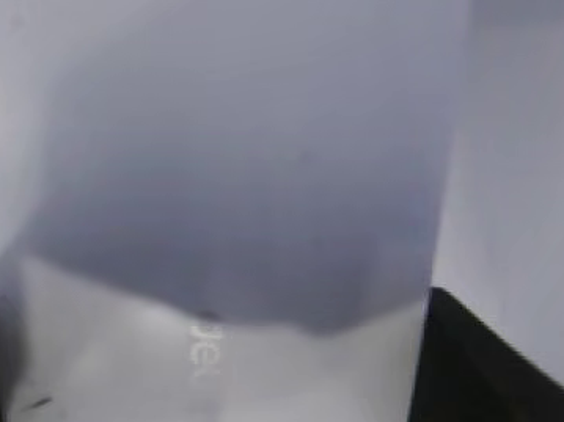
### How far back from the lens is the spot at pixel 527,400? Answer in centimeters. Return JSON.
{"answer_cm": 8.8}

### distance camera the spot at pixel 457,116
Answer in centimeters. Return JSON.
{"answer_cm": 26.4}

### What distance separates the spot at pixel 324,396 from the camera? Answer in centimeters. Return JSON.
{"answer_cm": 11.6}

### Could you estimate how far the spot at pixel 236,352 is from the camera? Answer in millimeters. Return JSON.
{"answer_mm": 111}

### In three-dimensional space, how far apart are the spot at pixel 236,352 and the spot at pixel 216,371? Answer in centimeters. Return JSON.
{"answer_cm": 0.4}

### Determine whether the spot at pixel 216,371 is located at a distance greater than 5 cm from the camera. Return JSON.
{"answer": true}

